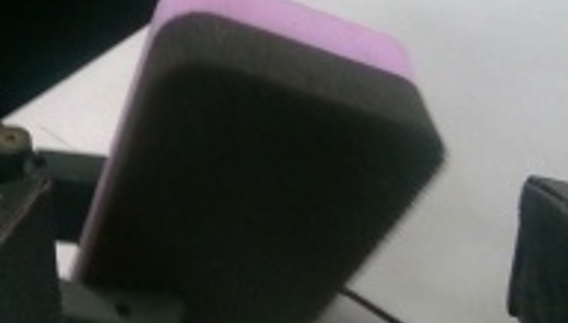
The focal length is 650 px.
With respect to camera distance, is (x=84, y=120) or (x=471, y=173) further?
(x=84, y=120)

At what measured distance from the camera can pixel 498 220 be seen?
7.42 inches

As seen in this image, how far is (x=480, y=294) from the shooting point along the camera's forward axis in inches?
7.48

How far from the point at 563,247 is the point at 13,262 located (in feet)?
0.241

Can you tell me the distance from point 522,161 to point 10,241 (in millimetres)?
147

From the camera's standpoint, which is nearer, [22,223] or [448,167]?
[22,223]

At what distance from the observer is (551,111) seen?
0.180m

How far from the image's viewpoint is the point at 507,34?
0.624ft

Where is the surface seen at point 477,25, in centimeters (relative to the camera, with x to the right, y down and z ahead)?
(5.7, -4.0, 19.8)

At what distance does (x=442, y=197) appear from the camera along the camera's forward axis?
0.664 ft

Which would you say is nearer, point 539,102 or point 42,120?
point 539,102

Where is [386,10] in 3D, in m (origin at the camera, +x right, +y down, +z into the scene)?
(0.034, -0.051, 0.224)

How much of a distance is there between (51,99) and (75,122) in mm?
61

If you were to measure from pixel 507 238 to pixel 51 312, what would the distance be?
0.445 ft

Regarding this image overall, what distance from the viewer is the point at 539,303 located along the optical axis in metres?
0.098

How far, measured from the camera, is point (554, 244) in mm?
94

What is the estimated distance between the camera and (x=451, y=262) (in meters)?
0.198

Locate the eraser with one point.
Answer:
(252, 211)
